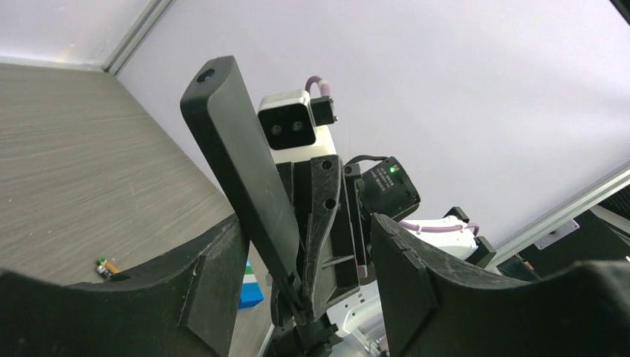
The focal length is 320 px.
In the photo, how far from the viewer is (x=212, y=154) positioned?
0.346 ft

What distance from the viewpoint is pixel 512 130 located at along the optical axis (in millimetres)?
741

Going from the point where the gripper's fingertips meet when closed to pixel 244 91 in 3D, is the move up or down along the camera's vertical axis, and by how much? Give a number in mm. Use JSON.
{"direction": "up", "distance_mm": 52}

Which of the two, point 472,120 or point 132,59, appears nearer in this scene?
point 472,120

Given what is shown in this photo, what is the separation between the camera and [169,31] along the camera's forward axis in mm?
800

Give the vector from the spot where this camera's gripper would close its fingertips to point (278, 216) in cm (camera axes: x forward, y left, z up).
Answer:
(-0.3, 1.4, 0.2)

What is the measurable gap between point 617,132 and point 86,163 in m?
1.102

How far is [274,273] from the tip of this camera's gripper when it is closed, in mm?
30

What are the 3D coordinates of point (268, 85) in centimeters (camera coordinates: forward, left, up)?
(79.6, 11.6, 23.4)

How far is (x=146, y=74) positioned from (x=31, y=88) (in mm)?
278

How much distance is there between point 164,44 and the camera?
809 millimetres

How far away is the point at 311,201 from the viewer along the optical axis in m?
0.242

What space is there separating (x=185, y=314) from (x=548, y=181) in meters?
0.899

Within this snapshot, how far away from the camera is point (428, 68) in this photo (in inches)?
28.96

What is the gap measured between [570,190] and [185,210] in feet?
2.931

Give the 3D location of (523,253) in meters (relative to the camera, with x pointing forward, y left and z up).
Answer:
(0.900, -0.590, -0.211)

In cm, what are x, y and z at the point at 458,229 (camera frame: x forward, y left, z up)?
(47.6, -21.3, -7.4)

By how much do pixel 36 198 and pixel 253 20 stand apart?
0.570 metres

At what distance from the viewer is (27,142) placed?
1.682ft

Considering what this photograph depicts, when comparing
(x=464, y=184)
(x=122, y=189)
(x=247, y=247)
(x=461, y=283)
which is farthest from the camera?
(x=464, y=184)

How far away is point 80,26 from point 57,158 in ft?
1.087

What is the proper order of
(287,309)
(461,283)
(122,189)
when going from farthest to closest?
(122,189) → (287,309) → (461,283)

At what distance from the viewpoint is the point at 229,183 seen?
0.115m

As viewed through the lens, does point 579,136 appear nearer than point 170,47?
Yes

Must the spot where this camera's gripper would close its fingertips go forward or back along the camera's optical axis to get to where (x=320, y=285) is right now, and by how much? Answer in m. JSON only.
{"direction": "forward", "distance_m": 0.033}

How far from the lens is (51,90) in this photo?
0.629m
